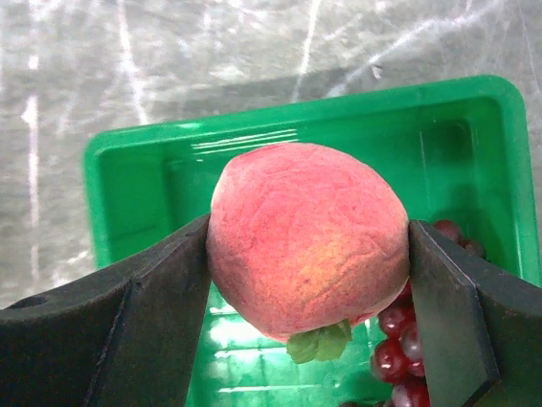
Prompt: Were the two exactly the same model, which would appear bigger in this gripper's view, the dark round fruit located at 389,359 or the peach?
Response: the peach

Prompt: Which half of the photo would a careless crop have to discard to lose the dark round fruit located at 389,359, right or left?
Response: right

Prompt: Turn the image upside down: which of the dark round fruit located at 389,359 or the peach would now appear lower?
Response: the peach

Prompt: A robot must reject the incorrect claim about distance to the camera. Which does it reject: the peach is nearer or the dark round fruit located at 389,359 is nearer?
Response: the dark round fruit is nearer

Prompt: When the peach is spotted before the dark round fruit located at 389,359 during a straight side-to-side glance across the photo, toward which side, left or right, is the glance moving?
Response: right

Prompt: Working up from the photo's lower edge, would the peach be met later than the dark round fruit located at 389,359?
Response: yes

